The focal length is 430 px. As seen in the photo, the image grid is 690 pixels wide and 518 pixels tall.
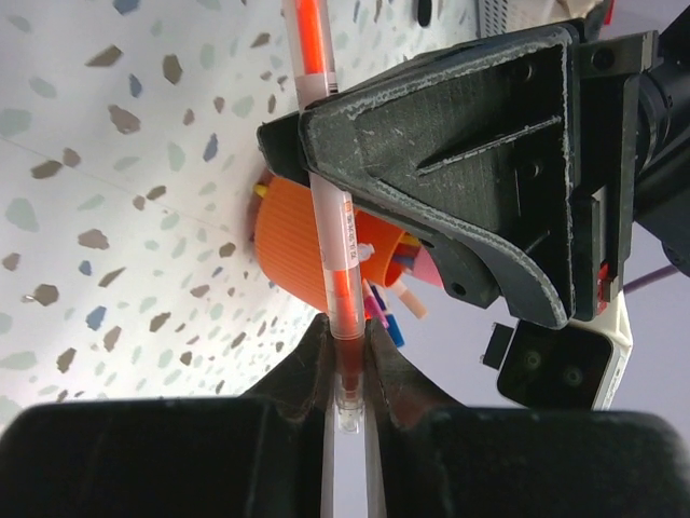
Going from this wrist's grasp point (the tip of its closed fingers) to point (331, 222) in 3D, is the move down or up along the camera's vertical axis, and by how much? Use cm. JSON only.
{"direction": "up", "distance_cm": 2.9}

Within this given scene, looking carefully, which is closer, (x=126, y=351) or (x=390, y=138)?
(x=390, y=138)

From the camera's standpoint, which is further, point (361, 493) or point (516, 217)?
point (361, 493)

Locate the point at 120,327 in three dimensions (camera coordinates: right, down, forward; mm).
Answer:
(-165, 44, 297)

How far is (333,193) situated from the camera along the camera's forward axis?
0.106m

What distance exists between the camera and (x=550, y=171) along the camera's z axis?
0.134 metres

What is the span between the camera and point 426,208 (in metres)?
0.117

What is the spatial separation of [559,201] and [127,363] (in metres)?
0.316

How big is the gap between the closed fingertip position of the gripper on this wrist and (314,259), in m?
0.174

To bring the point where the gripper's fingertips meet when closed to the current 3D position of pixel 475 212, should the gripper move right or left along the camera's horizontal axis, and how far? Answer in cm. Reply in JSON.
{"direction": "right", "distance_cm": 3.9}

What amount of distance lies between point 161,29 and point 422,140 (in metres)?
0.183

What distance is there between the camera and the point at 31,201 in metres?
0.207

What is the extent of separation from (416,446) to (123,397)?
0.081ft

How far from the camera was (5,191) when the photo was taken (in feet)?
0.641

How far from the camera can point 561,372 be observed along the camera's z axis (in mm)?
182

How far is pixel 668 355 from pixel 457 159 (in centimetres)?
65.7

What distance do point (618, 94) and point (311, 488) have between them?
0.134m

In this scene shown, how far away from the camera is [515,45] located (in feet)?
0.358

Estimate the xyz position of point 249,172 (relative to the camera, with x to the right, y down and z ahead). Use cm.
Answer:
(-8.1, -7.3, 33.2)

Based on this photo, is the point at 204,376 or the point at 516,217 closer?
the point at 516,217

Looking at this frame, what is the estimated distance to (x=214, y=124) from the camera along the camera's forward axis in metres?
0.280

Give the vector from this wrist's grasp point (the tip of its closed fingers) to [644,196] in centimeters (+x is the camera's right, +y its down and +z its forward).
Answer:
(13.7, -5.0, 4.6)

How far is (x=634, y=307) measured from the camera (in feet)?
2.051

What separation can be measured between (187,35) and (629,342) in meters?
0.270

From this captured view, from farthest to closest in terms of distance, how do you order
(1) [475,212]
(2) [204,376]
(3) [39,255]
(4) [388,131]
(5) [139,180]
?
(2) [204,376] > (5) [139,180] > (3) [39,255] > (1) [475,212] > (4) [388,131]

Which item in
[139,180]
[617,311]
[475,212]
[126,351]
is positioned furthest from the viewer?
[126,351]

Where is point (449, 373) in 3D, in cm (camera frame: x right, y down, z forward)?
(15.6, 17.7, 69.3)
